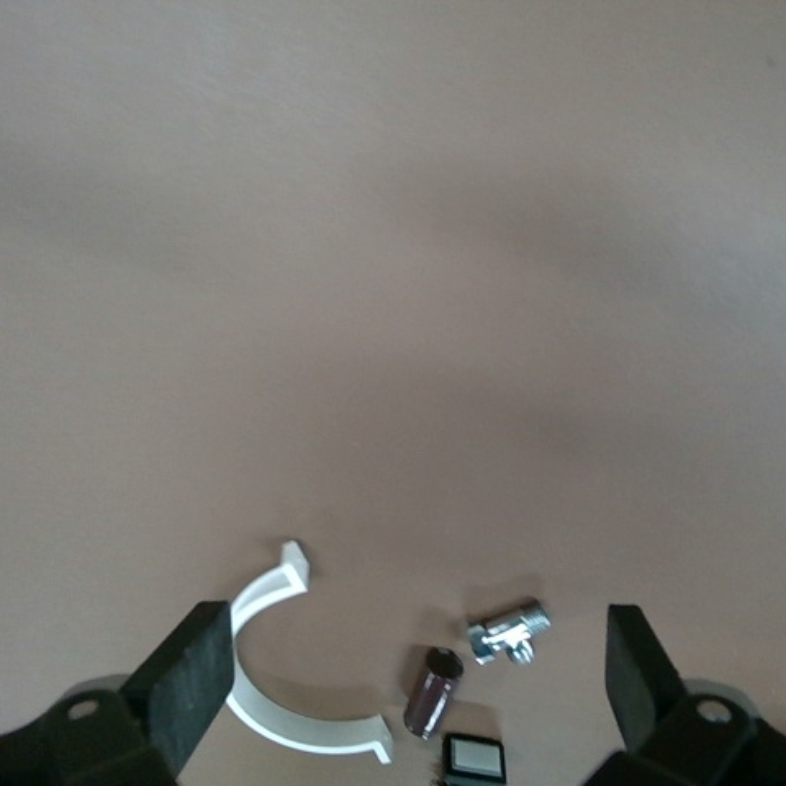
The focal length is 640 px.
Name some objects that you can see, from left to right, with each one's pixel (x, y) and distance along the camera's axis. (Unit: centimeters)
- white curved plastic part: [264, 716], 47.0 cm
- dark brown cylinder: [442, 670], 45.6 cm
- silver metal fitting: [511, 631], 45.2 cm

